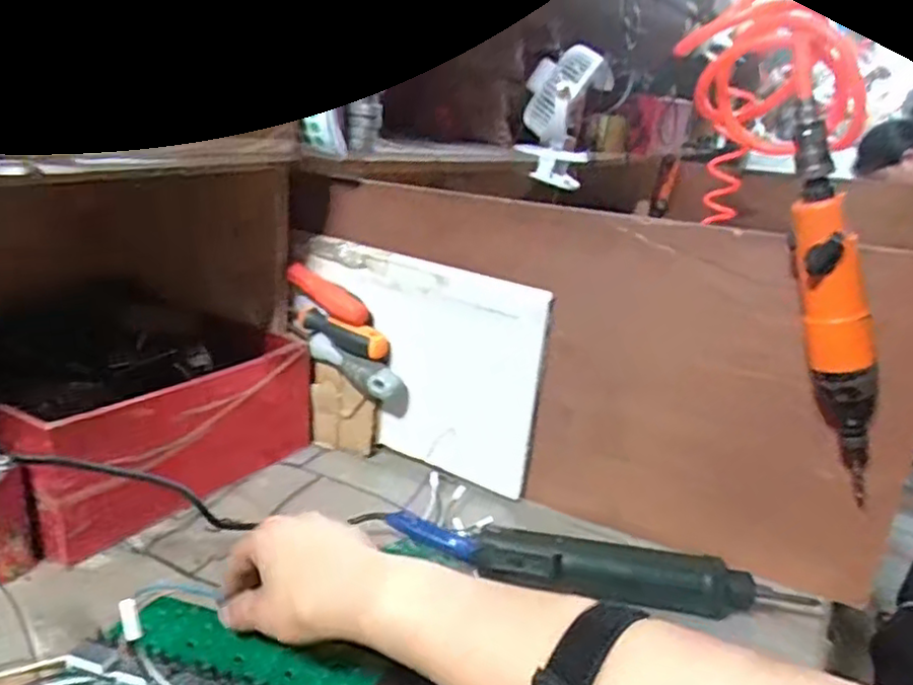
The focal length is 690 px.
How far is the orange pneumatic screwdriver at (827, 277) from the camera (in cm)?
44.9
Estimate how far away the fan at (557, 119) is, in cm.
100.2
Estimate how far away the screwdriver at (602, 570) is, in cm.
51.1
